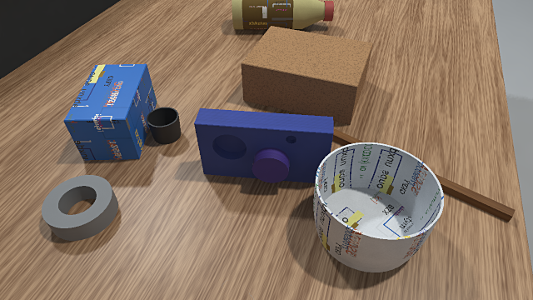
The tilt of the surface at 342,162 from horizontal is 88°.
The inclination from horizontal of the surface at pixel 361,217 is 0°.
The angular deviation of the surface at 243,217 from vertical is 90°.
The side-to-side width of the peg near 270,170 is 3 cm.
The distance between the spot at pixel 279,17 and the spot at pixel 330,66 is 18 cm.
